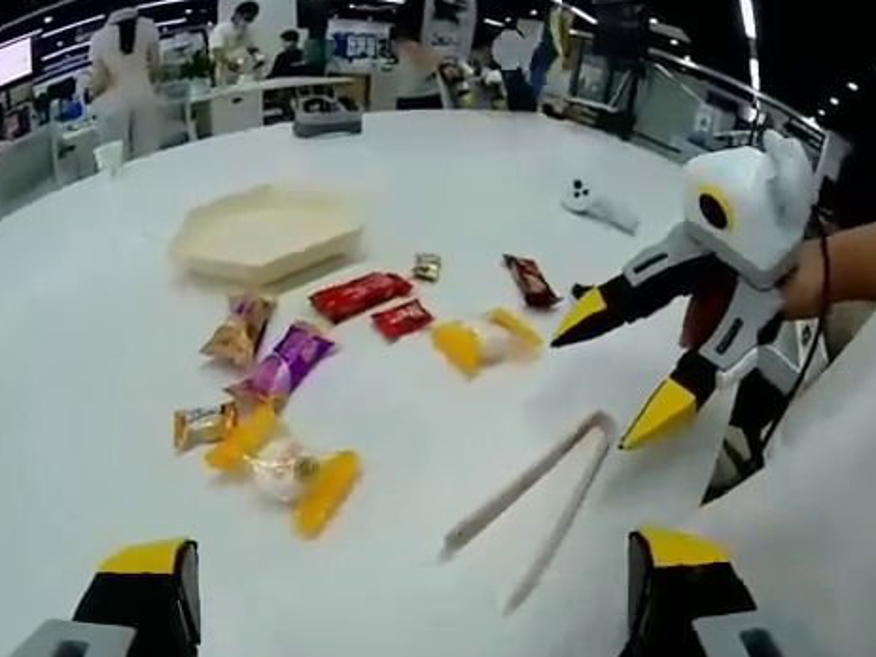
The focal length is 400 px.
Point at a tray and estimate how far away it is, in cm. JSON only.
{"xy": [254, 237], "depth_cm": 40.6}
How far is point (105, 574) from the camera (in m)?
0.064
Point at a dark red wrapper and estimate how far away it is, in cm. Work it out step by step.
Position in the image: (405, 319)
Endpoints: (379, 329), (424, 309)
Apparent size = sqrt((424 - 379)^2 + (329 - 309)^2) = 49 px
Real size ≈ 3.8 cm
Distance from the camera = focal length * real size / apparent size = 400 * 3.8 / 49 = 31.0 cm
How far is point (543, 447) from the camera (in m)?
0.236
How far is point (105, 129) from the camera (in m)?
1.465
